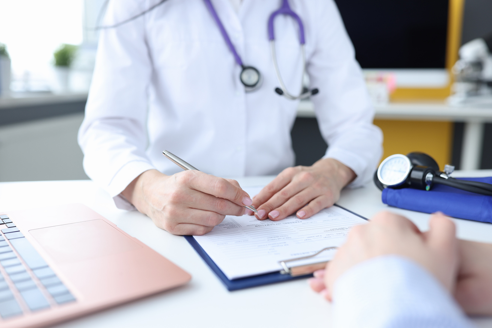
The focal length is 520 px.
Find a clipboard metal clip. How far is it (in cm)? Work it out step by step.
Location: (304, 267)
Opposite edges: (280, 272), (337, 248)
Span in the image = sqrt((337 - 280)^2 + (272 - 248)^2) = 62 px
True span: about 6.2 cm
Depth = focal length * true span / span in the image = 520 * 6.2 / 62 = 52.0 cm
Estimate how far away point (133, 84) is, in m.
0.919
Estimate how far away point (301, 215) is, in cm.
67.8
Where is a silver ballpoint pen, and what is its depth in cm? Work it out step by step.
Location: (190, 167)
Opposite edges: (163, 151), (257, 212)
Span in the image = sqrt((257 - 163)^2 + (212 - 151)^2) = 112 px
True span: about 14.7 cm
Depth = focal length * true span / span in the image = 520 * 14.7 / 112 = 68.2 cm
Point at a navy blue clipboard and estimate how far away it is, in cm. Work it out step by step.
Location: (248, 279)
Opposite edges: (212, 270), (366, 219)
Span in the image = sqrt((366 - 212)^2 + (270 - 219)^2) = 162 px
True span: about 15.9 cm
Depth = focal length * true span / span in the image = 520 * 15.9 / 162 = 51.0 cm
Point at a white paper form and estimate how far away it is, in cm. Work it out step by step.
Location: (275, 240)
Opposite edges: (207, 253), (365, 222)
Span in the image = sqrt((365 - 207)^2 + (253 - 222)^2) = 161 px
True span: about 18.3 cm
Depth = focal length * true span / span in the image = 520 * 18.3 / 161 = 59.1 cm
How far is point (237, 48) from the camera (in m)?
1.001
